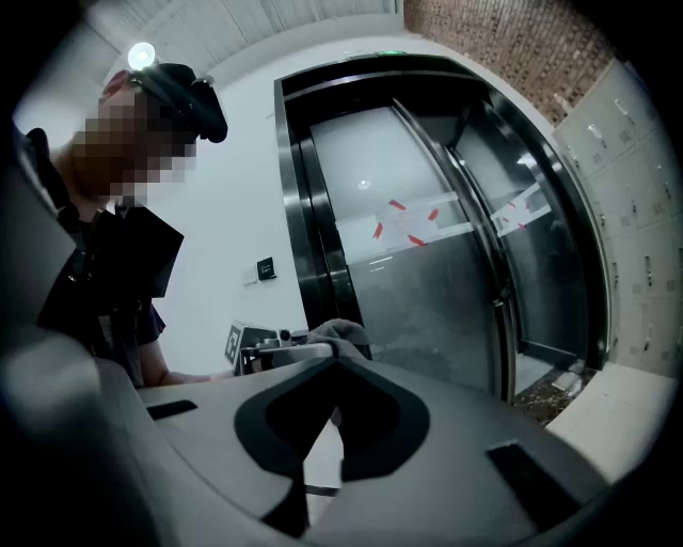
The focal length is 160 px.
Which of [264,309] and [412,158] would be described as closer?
[264,309]

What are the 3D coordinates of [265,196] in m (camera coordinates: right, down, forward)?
(-0.380, -0.375, 0.716)

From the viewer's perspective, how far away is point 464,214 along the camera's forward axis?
71.9 centimetres

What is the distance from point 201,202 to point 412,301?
53.88 inches

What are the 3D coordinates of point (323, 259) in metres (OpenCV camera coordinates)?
(-0.088, -0.061, 0.788)

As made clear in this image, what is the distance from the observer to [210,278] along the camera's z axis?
708mm

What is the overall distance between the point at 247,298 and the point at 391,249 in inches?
28.28

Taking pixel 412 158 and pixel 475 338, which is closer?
pixel 475 338

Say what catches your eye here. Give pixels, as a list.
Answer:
- cloth [340, 333]

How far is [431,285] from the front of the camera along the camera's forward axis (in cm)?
71.7

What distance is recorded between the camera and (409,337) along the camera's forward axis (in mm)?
709

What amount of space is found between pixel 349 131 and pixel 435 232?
34.88 inches

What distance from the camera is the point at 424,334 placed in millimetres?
698

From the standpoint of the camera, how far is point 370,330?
2.434 ft

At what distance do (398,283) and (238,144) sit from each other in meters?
1.338

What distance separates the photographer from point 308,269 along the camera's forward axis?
0.603 meters

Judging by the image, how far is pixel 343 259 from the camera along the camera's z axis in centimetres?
80.2
